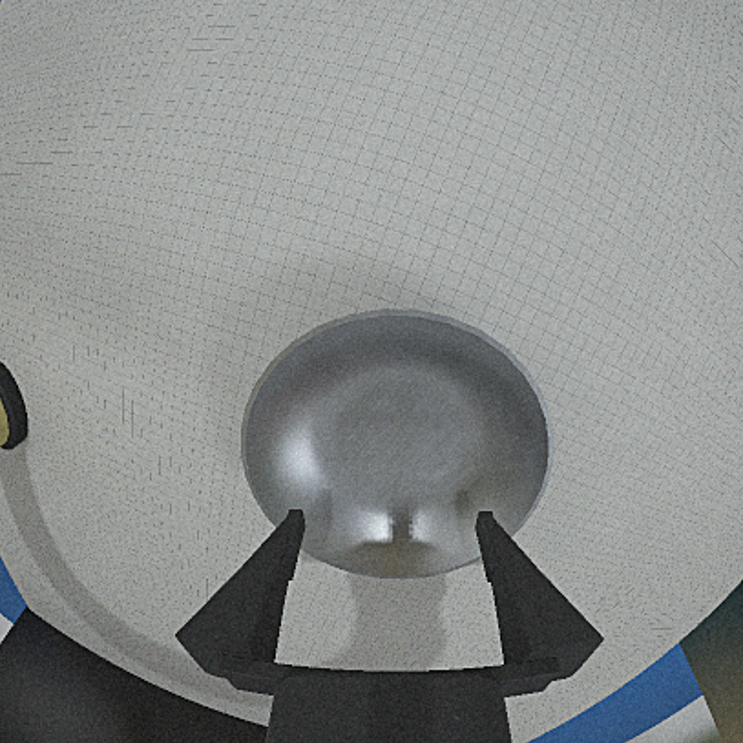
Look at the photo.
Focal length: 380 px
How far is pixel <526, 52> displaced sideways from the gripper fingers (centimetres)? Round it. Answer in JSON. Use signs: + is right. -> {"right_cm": 7}
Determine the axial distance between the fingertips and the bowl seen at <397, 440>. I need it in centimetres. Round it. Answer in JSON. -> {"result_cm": 7}
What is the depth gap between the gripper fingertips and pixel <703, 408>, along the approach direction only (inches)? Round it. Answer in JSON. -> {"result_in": 3}
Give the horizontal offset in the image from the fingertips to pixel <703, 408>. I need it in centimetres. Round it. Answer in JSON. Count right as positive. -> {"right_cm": 23}
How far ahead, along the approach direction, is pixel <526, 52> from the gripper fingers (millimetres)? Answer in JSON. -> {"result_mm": 84}
